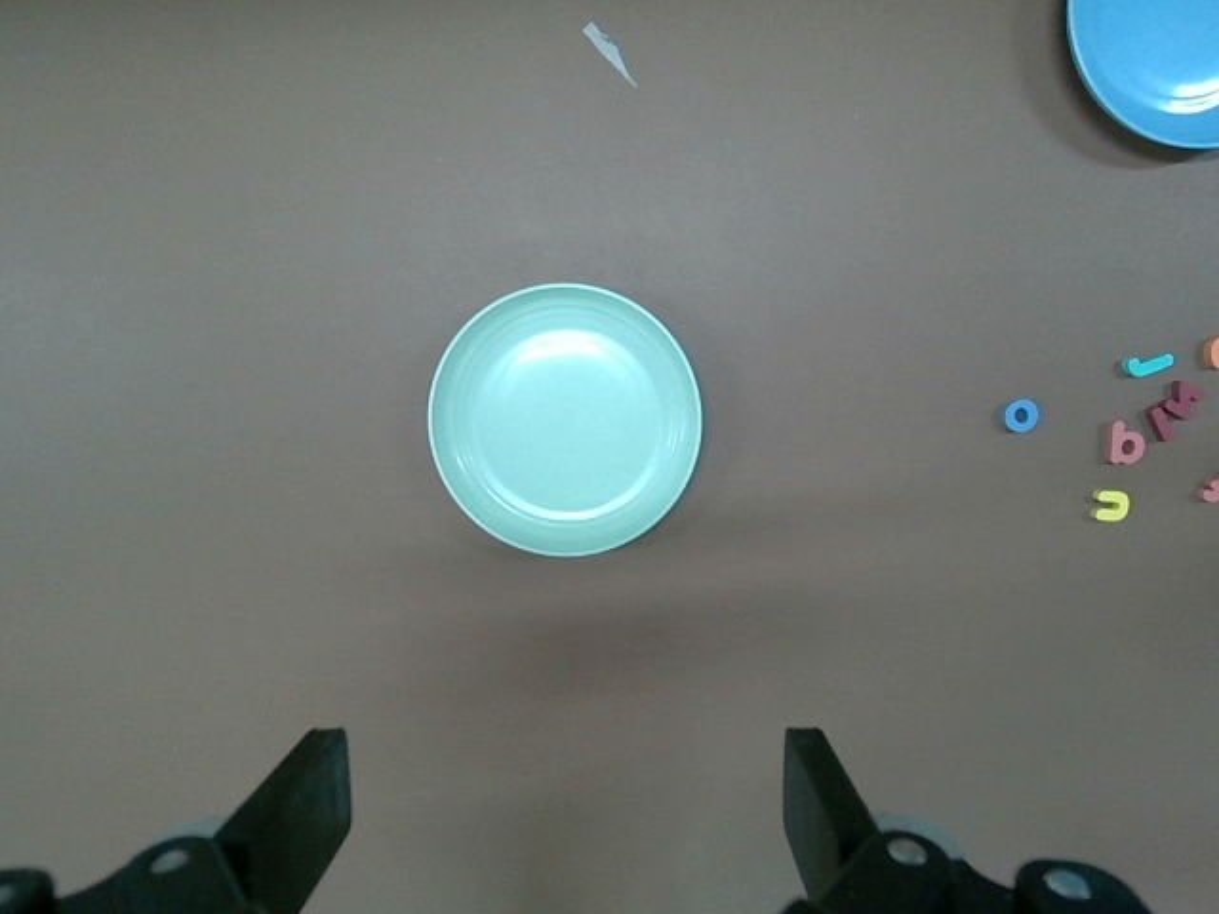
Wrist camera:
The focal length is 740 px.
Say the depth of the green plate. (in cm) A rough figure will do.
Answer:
Roughly 55 centimeters.
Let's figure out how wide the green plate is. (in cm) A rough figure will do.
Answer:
Around 20 centimeters, I'd say.
